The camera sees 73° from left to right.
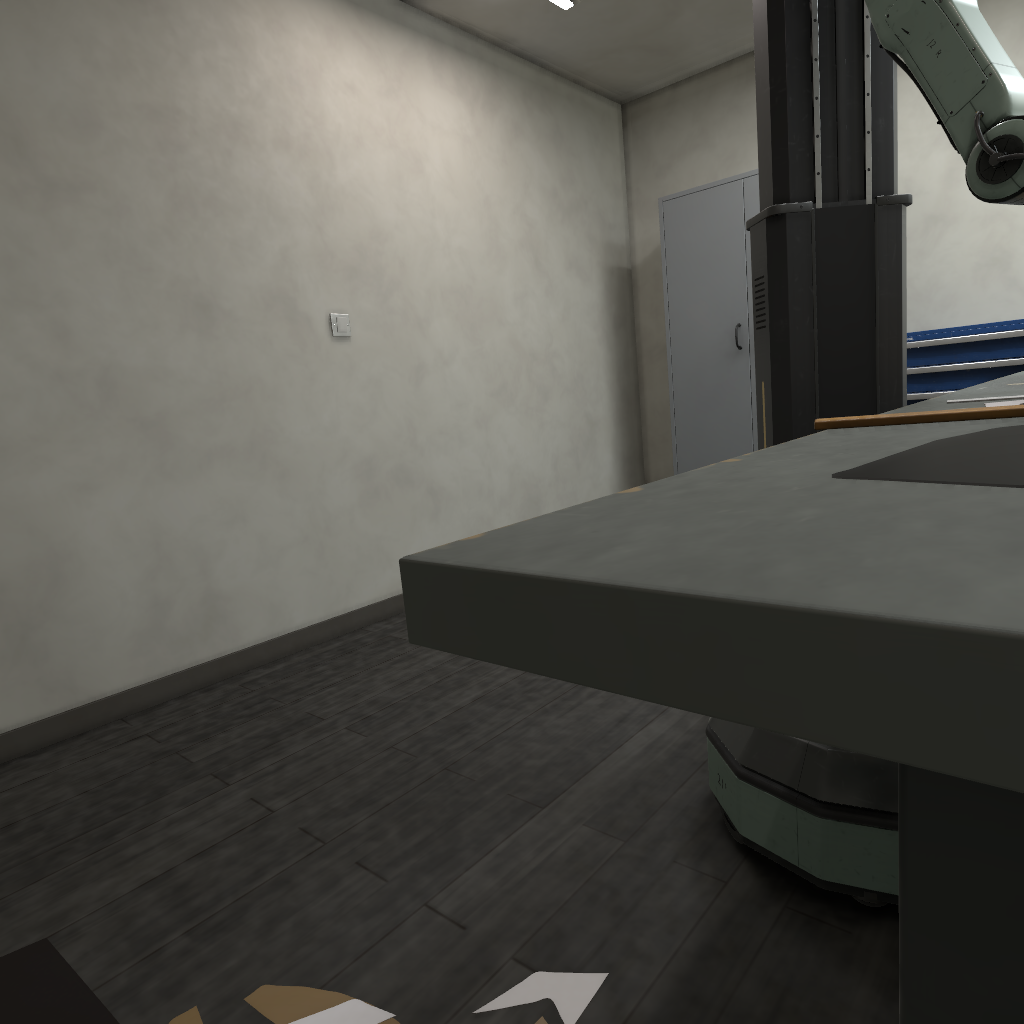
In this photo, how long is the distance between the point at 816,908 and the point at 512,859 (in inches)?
20.58

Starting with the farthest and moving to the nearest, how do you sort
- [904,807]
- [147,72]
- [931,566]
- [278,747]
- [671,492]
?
[147,72] → [278,747] → [671,492] → [904,807] → [931,566]

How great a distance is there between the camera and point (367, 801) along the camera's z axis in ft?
5.033

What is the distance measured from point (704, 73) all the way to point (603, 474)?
2236 mm

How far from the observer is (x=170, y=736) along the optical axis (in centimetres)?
195.7

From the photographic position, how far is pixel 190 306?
2.236m

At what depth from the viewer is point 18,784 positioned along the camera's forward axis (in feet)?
5.785

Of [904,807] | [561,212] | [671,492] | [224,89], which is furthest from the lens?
[561,212]

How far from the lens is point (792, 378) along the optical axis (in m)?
1.237

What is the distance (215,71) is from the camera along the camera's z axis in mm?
2271

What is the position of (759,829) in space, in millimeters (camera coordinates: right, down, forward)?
(422, 541, 1175)

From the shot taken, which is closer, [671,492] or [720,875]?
[671,492]

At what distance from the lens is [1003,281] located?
10.038 feet

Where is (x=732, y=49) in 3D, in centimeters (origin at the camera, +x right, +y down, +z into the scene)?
(112.6, -236.2, 352.1)

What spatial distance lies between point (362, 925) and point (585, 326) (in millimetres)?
3300

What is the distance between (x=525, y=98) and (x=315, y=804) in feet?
10.979

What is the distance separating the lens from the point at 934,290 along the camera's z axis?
3233mm

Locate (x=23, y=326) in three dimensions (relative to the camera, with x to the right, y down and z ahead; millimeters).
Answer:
(-1345, -511, 1898)

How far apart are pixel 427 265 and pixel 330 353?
0.667 metres

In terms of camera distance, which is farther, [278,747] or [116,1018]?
[278,747]

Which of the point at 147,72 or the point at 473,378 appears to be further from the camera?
the point at 473,378

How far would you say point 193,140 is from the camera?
2.225 metres

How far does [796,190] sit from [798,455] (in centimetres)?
100.0
